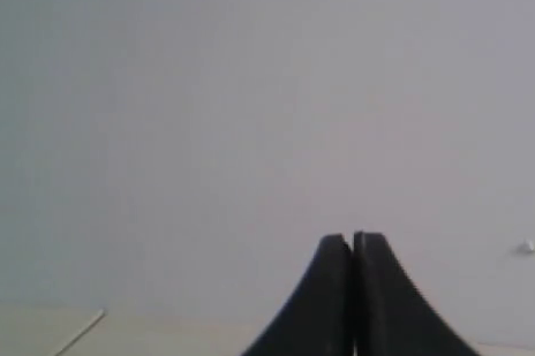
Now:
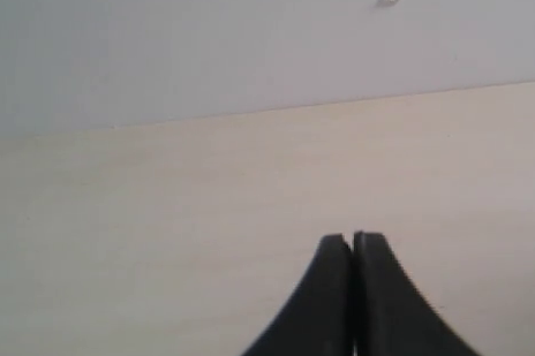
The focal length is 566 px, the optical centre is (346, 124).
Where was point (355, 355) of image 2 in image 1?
on the gripper
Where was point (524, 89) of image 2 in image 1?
out of view
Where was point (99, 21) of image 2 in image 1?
[255, 230]
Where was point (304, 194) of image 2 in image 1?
out of view
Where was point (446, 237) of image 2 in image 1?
out of view
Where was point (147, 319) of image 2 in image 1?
out of view
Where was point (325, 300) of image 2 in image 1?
on the gripper
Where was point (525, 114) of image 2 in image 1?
out of view
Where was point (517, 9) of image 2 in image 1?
out of view
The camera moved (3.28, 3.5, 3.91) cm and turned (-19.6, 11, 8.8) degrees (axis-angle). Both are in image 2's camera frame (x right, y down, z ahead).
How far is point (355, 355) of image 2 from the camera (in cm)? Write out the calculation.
In image 1: it moves with the camera, so can't triangulate
Depth ~ 10.4 cm
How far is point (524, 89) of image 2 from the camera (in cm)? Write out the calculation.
In image 1: out of view, so can't triangulate
Depth ~ 72.5 cm
